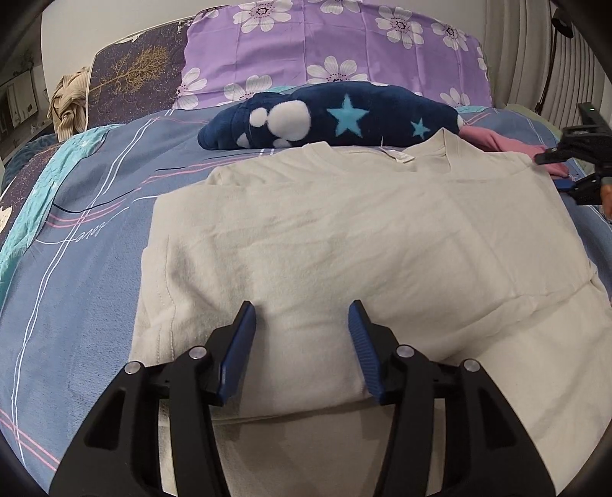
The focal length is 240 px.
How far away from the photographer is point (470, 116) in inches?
21.35

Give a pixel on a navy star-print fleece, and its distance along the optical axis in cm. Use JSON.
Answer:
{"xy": [328, 114], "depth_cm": 26.5}

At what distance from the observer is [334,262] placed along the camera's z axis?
0.13 m

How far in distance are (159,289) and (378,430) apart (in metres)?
0.12

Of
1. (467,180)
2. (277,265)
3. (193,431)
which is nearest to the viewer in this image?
(193,431)

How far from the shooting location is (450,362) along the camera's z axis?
90 mm

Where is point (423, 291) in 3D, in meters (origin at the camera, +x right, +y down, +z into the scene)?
(0.066, 0.024, 0.117)

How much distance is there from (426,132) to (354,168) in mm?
137

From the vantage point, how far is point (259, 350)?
101 millimetres

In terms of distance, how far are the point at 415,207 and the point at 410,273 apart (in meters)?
0.06

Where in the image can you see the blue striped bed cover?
(77,267)

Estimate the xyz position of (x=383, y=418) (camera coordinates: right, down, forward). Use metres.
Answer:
(0.034, 0.072, 0.077)

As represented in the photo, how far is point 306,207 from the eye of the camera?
6.48 inches

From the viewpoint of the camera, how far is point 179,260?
12.3cm

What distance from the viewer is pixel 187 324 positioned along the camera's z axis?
0.10 metres

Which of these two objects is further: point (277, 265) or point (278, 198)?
point (278, 198)

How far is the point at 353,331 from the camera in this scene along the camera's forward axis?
10.1cm

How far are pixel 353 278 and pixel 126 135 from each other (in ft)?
1.80

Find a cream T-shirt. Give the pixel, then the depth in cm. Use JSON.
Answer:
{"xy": [363, 244], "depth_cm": 14.0}

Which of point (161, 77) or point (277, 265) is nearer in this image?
point (277, 265)
